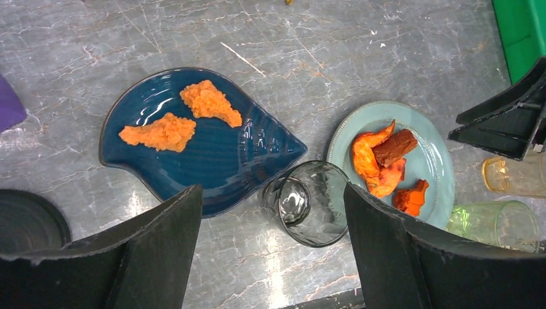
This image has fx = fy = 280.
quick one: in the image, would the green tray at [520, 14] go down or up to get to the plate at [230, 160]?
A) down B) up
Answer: A
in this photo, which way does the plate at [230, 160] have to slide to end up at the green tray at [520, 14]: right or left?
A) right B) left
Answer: A
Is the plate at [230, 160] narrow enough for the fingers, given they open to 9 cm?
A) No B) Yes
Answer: A
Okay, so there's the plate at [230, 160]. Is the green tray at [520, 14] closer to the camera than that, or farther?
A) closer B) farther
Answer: B
